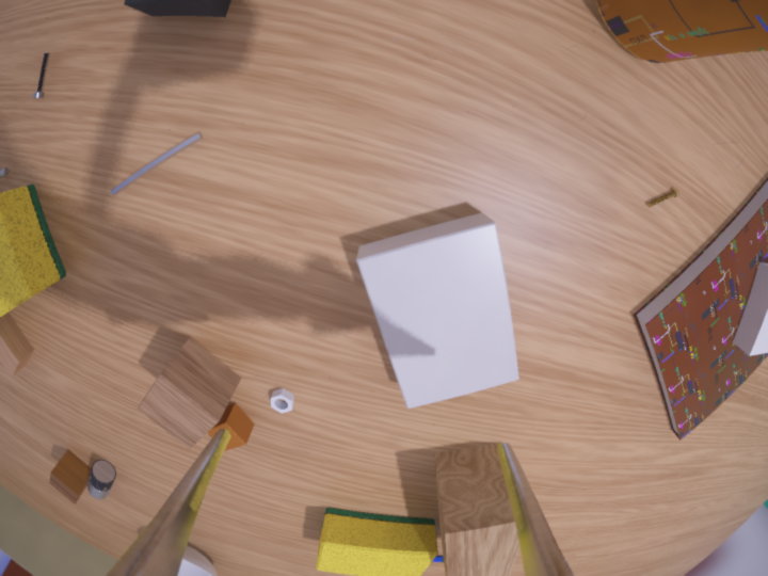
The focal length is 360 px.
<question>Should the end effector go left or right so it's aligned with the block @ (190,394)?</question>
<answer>Left.</answer>
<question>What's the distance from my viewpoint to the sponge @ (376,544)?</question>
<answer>Roughly 231 mm.</answer>
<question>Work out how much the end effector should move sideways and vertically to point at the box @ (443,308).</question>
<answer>33 mm to the right, 29 mm up.</answer>
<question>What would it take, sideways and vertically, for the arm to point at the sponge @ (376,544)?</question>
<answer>1 mm to the right, 170 mm down.</answer>
